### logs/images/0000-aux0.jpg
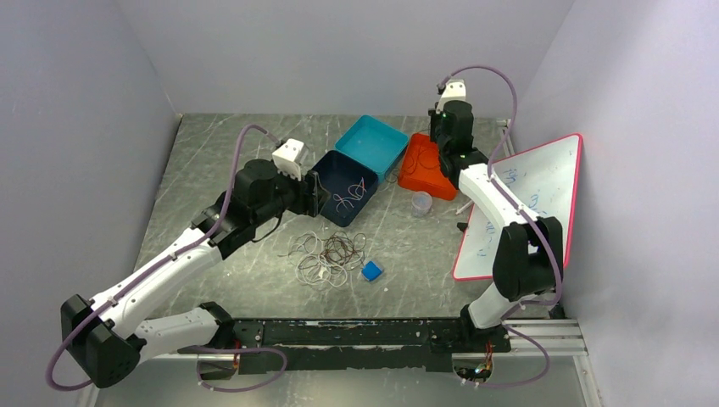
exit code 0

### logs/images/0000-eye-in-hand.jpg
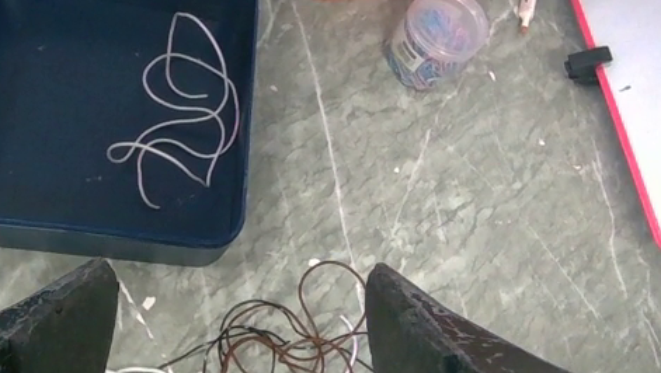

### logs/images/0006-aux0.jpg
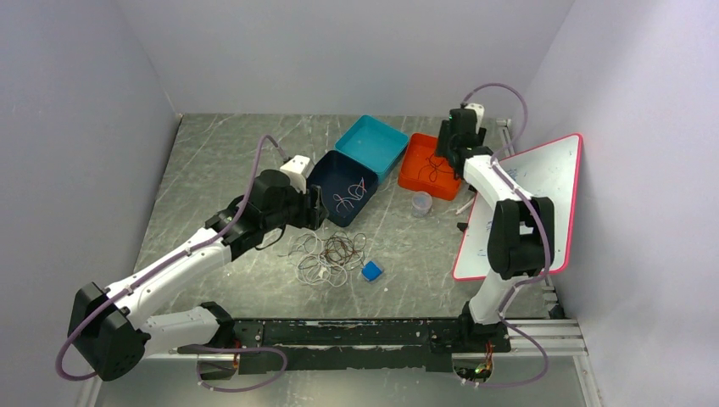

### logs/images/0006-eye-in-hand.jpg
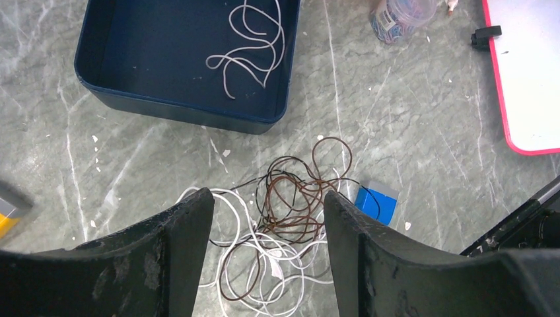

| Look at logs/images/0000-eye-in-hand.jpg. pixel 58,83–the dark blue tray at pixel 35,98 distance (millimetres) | 18 |
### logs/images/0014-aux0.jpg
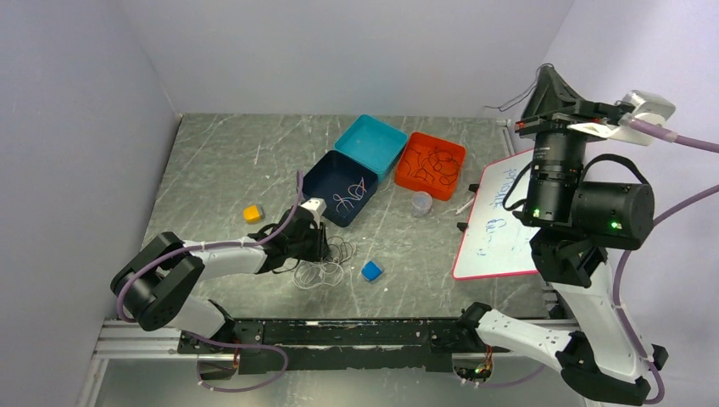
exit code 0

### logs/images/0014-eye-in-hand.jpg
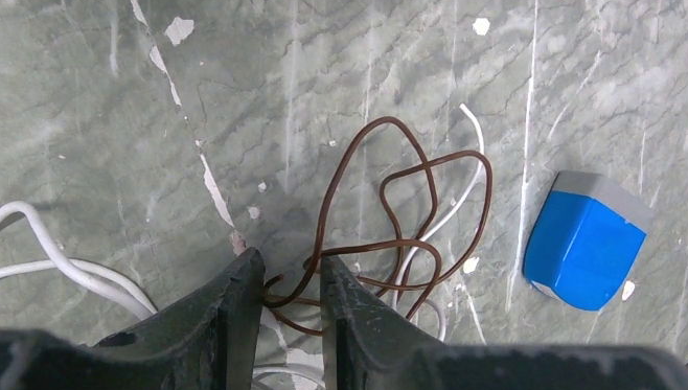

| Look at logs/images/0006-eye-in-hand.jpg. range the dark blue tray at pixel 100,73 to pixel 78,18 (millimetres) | 62 |
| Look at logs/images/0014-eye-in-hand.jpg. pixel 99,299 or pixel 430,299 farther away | pixel 430,299 |
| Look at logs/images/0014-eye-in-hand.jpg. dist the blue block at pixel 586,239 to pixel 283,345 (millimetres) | 128 |
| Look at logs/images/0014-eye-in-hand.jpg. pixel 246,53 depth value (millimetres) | 140 |
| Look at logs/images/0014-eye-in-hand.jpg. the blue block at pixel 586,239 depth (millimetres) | 189 |
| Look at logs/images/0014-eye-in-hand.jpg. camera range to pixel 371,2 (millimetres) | 156 |
